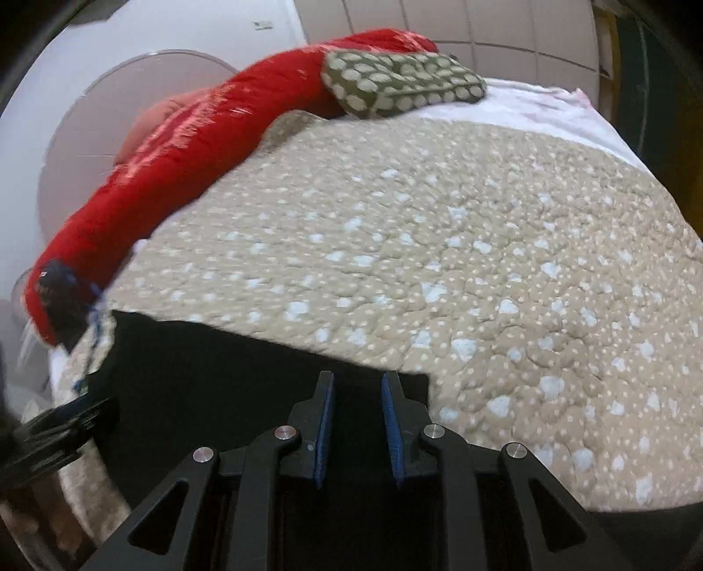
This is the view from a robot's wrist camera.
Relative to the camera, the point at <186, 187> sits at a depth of 0.37 m.
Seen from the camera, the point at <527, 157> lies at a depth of 0.25 m.
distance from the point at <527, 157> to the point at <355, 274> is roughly 0.29 m
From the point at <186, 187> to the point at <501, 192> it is 0.47 m.
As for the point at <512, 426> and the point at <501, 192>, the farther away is the point at <501, 192>.
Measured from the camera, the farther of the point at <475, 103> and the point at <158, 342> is the point at <475, 103>.
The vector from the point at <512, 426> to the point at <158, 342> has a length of 0.24 m.
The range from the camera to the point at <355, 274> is 0.19 m.
